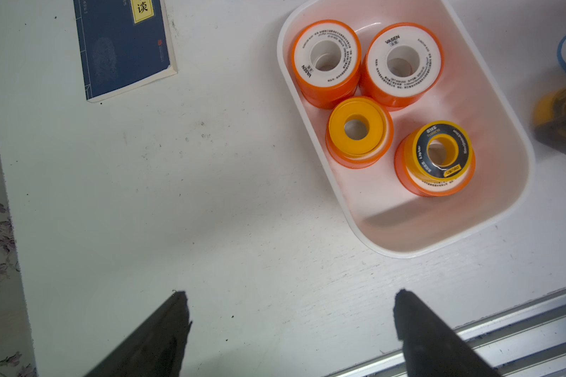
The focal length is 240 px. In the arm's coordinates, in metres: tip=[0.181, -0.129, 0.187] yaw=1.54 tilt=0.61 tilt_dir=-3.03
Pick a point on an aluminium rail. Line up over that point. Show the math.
Aluminium rail: pixel (551, 312)
Spot straight below the gripper: (314, 239)
Gap right in the picture ≈ 0.235 m
Gap up in the picture ≈ -0.064 m
Picture right, in the arm's axes = (cos(yaw), sin(yaw)) = (cos(1.54), sin(1.54)) = (0.031, 1.000)
Picture up, in the arm's axes = (-sin(yaw), cos(yaw)) = (-1.000, 0.031)
Move = gap right × picture right + gap up × picture up = 0.235 × (0.031, 1.000) + (-0.064) × (-1.000, 0.031) = (0.071, 0.233) m
New position = tip + move = (0.181, -0.129) + (0.071, 0.233) = (0.252, 0.104) m
Distance to move = √(0.071² + 0.233²) = 0.244 m
Already lined up (within 0.02 m)? 0.244 ≥ 0.02, so no
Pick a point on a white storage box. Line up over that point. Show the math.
White storage box: pixel (422, 224)
Spot straight below the gripper: (314, 239)
Gap right in the picture ≈ 0.113 m
Gap up in the picture ≈ 0.017 m
Picture right, in the arm's axes = (cos(yaw), sin(yaw)) = (cos(1.54), sin(1.54)) = (0.031, 1.000)
Picture up, in the arm's axes = (-sin(yaw), cos(yaw)) = (-1.000, 0.031)
Move = gap right × picture right + gap up × picture up = 0.113 × (0.031, 1.000) + 0.017 × (-1.000, 0.031) = (-0.013, 0.114) m
New position = tip + move = (0.181, -0.129) + (-0.013, 0.114) = (0.168, -0.015) m
Distance to move = √((-0.013)² + 0.114²) = 0.115 m
Already lined up (within 0.02 m)? 0.115 ≥ 0.02, so no
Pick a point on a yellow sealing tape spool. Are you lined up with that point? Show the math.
Yellow sealing tape spool: pixel (565, 110)
Spot straight below the gripper: (314, 239)
Gap right in the picture ≈ 0.253 m
Gap up in the picture ≈ 0.124 m
Picture right, in the arm's axes = (cos(yaw), sin(yaw)) = (cos(1.54), sin(1.54)) = (0.031, 1.000)
Picture up, in the arm's axes = (-sin(yaw), cos(yaw)) = (-1.000, 0.031)
Move = gap right × picture right + gap up × picture up = 0.253 × (0.031, 1.000) + 0.124 × (-1.000, 0.031) = (-0.116, 0.257) m
New position = tip + move = (0.181, -0.129) + (-0.116, 0.257) = (0.065, 0.128) m
Distance to move = √((-0.116)² + 0.257²) = 0.282 m
Lined up (within 0.02 m)? 0.282 ≥ 0.02, so no
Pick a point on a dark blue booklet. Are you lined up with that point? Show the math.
Dark blue booklet: pixel (121, 29)
Spot straight below the gripper: (314, 239)
Gap right in the picture ≈ -0.262 m
Gap up in the picture ≈ 0.261 m
Picture right, in the arm's axes = (cos(yaw), sin(yaw)) = (cos(1.54), sin(1.54)) = (0.031, 1.000)
Picture up, in the arm's axes = (-sin(yaw), cos(yaw)) = (-1.000, 0.031)
Move = gap right × picture right + gap up × picture up = -0.262 × (0.031, 1.000) + 0.261 × (-1.000, 0.031) = (-0.269, -0.254) m
New position = tip + move = (0.181, -0.129) + (-0.269, -0.254) = (-0.088, -0.383) m
Distance to move = √((-0.269)² + (-0.254)²) = 0.370 m
Lined up (within 0.02 m)? 0.370 ≥ 0.02, so no
